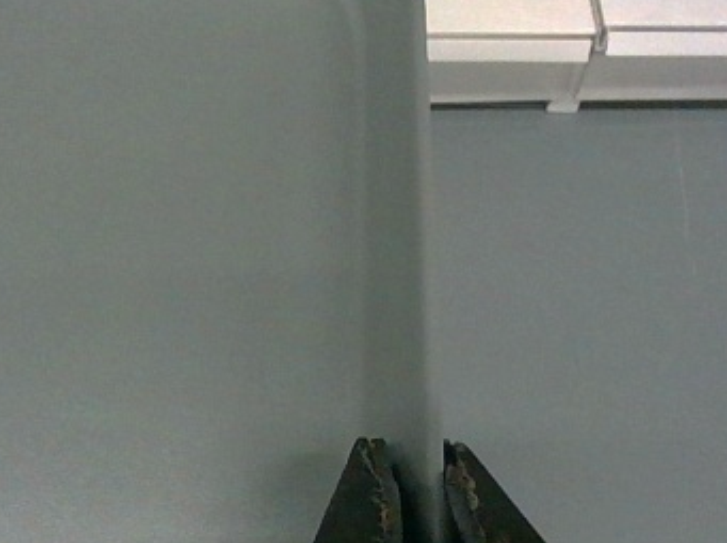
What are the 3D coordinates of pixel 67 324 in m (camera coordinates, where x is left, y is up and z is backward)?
(0.040, -0.007, -0.114)

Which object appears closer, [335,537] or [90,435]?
[335,537]

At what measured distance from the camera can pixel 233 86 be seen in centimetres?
13.7

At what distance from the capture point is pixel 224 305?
11.7 cm

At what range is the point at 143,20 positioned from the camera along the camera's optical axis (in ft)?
0.467

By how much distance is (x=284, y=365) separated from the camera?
0.113 m

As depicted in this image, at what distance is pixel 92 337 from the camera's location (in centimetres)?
11.3

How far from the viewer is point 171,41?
0.461 feet

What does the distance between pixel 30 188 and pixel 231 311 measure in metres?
0.037

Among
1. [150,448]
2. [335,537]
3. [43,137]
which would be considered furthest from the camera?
[43,137]

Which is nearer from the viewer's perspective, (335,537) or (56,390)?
(335,537)

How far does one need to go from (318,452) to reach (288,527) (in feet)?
0.033

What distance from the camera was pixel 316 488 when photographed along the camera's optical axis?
0.345 feet

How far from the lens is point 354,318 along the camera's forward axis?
0.118m

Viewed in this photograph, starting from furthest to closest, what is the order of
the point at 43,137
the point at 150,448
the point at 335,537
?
1. the point at 43,137
2. the point at 150,448
3. the point at 335,537

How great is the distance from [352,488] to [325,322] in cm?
3.5

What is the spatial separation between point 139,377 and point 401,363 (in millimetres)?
34

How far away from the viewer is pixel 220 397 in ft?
0.362

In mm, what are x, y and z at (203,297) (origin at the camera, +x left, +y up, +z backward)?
(22, -4, -118)

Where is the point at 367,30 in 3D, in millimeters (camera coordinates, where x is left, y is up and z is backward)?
(-1, 39, -140)

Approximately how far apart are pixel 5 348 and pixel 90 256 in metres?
0.017

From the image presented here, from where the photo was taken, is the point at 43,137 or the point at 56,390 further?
the point at 43,137

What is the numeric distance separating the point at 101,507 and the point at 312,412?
29mm
